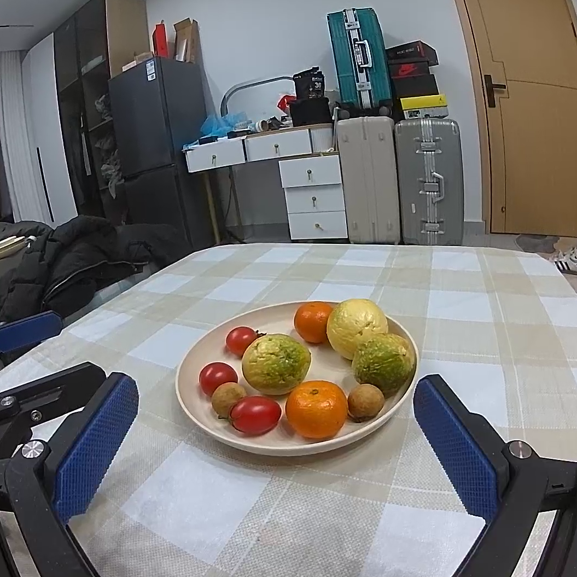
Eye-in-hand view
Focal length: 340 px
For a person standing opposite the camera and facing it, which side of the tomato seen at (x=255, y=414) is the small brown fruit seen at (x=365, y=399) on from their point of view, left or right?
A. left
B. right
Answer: A
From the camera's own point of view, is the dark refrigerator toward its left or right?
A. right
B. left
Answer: B
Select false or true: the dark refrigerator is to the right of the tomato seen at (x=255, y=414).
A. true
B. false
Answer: B
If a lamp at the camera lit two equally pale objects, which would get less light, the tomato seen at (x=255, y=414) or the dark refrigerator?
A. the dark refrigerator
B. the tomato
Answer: A
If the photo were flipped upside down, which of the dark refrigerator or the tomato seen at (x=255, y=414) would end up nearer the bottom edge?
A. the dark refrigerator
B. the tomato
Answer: A
